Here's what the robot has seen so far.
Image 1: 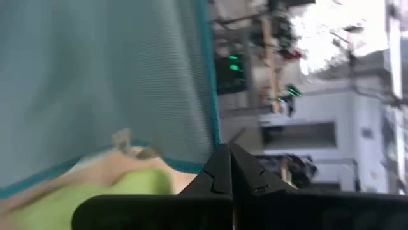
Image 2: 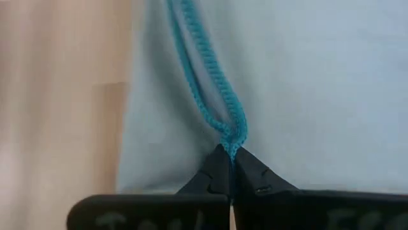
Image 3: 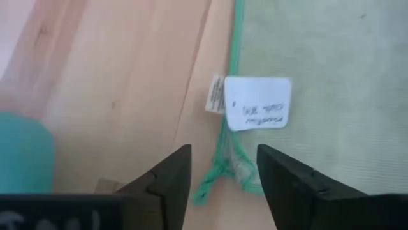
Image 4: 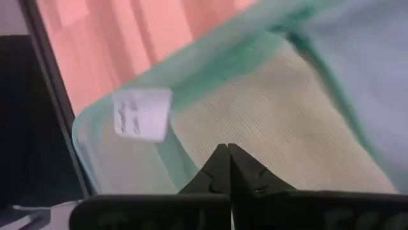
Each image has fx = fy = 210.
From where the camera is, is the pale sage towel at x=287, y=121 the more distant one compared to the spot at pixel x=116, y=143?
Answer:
No
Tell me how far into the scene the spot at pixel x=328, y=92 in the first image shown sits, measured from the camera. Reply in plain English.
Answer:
It's 3.38 metres away.
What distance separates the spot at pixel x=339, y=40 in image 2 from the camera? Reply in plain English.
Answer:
The spot at pixel x=339, y=40 in image 2 sits about 0.14 metres away.
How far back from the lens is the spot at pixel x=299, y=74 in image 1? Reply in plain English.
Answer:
Close to 3.35 metres.
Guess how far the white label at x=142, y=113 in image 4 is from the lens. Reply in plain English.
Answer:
0.19 metres from the camera.
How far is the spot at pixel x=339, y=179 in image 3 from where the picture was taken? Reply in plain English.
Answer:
The depth is 0.15 metres.
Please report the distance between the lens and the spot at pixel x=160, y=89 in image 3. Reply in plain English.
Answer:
0.15 metres.
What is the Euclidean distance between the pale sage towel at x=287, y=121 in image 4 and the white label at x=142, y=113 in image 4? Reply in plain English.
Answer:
About 0.12 metres.
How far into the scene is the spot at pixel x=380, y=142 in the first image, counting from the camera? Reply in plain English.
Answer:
It's about 3.31 metres away.
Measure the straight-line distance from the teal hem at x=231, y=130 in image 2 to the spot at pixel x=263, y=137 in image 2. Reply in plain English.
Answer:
About 0.02 metres apart.
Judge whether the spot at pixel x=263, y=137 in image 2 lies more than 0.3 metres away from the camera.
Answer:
No
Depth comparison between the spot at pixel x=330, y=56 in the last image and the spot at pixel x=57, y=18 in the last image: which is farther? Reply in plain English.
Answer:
The spot at pixel x=57, y=18 in the last image.
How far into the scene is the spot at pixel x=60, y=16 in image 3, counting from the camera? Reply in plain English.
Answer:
I'd say 0.16 metres.
